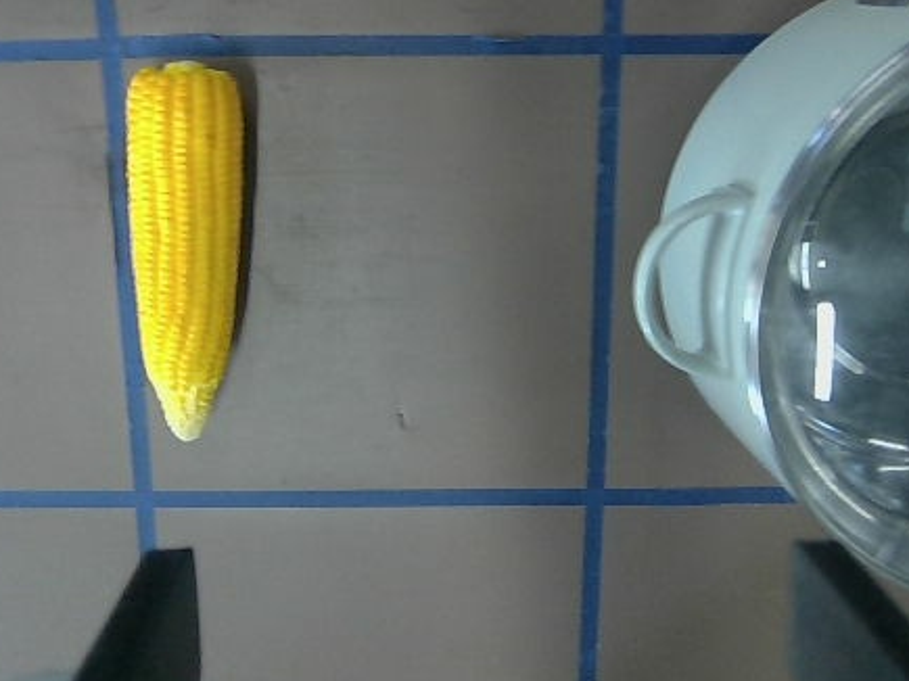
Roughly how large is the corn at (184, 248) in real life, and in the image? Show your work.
Actual span ≈ 18.5 cm
Opposite edges: (184, 63), (184, 439)
Span in the image = 439 - 63 = 376 px
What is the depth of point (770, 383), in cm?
36.0
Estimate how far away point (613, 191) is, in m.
0.48
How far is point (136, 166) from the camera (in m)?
0.44
